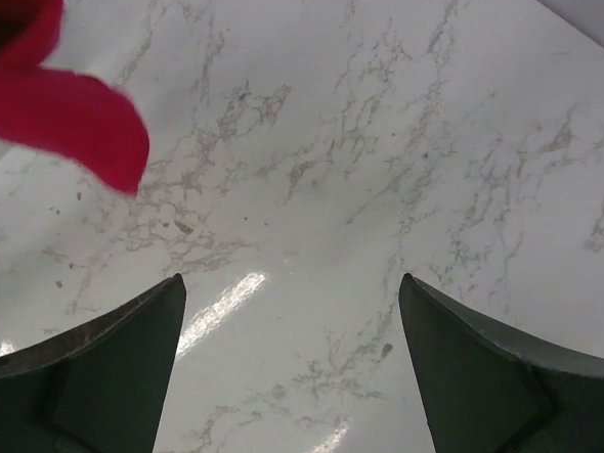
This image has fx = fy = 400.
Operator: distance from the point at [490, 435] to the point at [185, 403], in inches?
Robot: About 14.3 inches
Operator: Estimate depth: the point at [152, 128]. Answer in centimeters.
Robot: About 45.9 centimeters
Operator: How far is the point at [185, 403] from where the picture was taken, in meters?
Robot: About 0.386 meters
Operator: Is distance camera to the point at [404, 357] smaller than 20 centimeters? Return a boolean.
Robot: False
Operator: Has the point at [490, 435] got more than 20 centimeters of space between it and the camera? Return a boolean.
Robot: False
